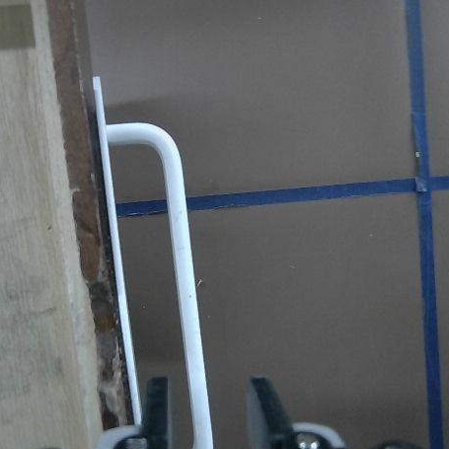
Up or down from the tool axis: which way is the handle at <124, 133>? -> up
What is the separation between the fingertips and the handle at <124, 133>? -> 13.2 cm
